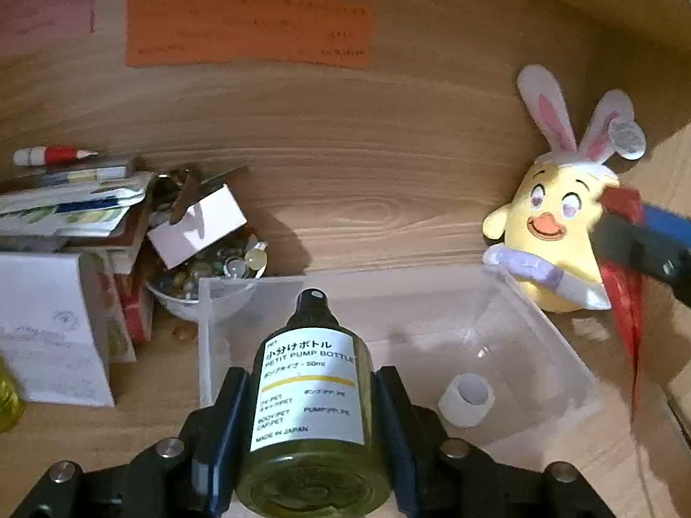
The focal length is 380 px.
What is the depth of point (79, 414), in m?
0.231
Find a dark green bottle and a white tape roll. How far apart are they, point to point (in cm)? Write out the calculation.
Dark green bottle: pixel (312, 453), depth ≈ 7.8 cm
White tape roll: pixel (467, 399), depth ≈ 26.1 cm
Offset in the image plane ≈ 12.7 cm
Depth offset = 26.1 - 7.8 = 18.3 cm
Total distance = √(offset in the image plane² + depth offset²) = √(12.7² + 18.3²) = 22.3 cm
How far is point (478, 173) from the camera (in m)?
0.393
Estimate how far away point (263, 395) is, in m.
0.097
